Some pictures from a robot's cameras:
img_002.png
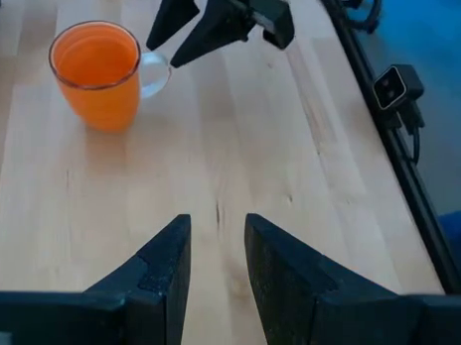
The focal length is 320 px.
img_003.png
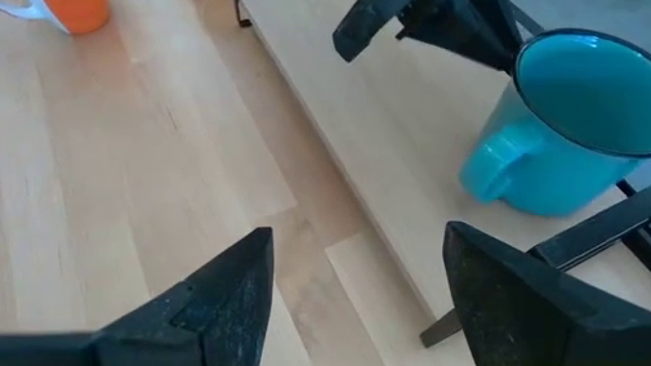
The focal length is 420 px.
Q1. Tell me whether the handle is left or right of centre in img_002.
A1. left

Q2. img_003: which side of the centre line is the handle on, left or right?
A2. right

